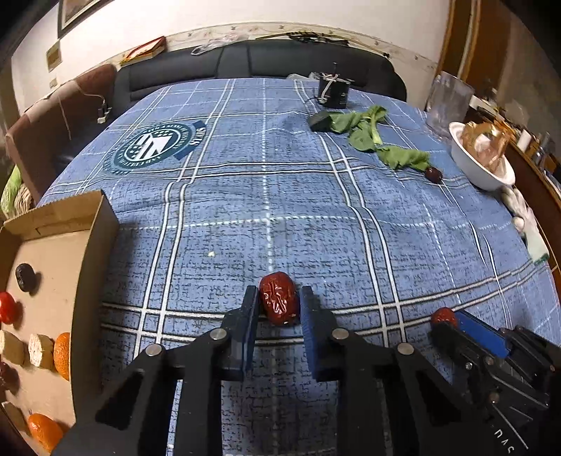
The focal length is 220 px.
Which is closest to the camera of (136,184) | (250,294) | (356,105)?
(250,294)

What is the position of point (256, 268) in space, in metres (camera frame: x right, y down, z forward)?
(-0.015, 0.021, 0.142)

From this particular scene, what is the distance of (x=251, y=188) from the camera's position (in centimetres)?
18.9

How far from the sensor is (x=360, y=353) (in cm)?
6.7

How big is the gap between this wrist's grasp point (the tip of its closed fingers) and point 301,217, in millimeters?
64

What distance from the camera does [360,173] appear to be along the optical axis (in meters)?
0.208

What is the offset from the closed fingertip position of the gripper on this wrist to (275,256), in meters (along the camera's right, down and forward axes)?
(-0.002, -0.021, 0.018)

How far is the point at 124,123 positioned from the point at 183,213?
0.316m

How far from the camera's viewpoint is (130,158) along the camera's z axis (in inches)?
8.63

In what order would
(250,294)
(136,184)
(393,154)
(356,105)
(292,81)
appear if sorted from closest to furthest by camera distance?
(250,294), (136,184), (393,154), (356,105), (292,81)

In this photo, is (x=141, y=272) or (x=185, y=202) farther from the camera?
(x=185, y=202)

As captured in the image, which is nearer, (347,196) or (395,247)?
(395,247)

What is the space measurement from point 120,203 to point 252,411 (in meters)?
0.202

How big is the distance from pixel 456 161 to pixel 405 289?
28.1cm

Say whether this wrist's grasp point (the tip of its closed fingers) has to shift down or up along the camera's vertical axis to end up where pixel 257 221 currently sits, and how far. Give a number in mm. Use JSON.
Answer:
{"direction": "up", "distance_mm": 46}

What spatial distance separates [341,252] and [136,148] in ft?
0.946

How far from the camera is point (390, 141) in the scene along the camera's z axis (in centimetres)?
27.3

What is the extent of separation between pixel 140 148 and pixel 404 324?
0.349 m

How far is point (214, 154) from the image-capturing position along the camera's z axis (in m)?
0.223

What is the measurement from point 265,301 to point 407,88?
1.607m

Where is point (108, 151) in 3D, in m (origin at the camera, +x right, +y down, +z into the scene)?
(-0.261, -0.130, 0.234)

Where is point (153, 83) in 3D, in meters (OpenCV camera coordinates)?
(-0.767, -0.931, 0.896)

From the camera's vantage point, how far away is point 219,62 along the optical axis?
2.807 ft

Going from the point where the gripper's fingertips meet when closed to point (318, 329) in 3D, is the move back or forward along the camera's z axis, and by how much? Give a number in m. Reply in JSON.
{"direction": "back", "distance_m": 0.047}

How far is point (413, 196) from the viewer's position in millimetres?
199

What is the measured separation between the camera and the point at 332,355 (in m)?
0.070

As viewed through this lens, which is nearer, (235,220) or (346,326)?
(346,326)
